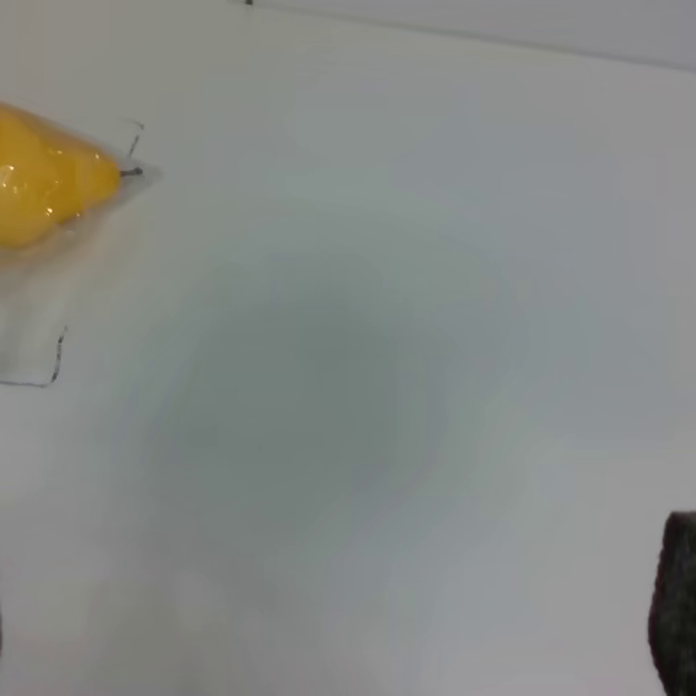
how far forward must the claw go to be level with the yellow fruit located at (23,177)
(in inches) I'd say 15.3 in.
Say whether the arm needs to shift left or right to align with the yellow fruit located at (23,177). I'm going with left.
